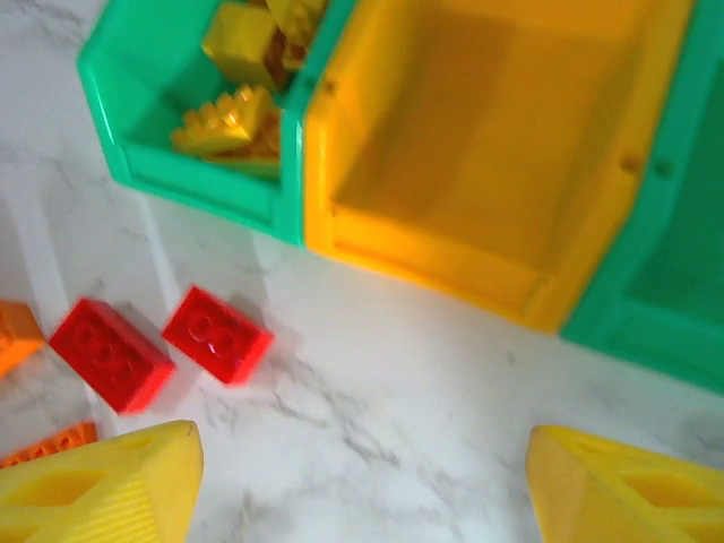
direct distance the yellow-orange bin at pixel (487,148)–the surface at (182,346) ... 189mm
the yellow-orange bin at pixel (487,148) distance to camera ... 238mm
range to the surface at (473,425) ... 213mm
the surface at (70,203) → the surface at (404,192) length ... 215mm
